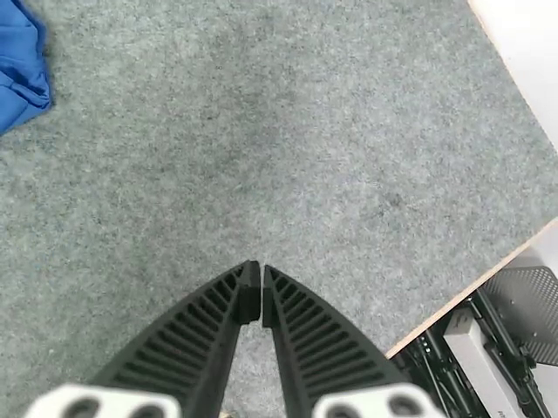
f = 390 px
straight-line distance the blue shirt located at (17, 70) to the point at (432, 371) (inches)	41.1
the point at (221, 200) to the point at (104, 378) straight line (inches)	8.8
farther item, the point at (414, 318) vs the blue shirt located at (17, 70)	point at (414, 318)
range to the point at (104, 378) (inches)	3.1
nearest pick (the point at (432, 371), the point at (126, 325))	point at (126, 325)
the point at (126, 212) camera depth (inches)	11.0
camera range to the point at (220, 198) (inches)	11.8
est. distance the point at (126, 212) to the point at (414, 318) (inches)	9.6
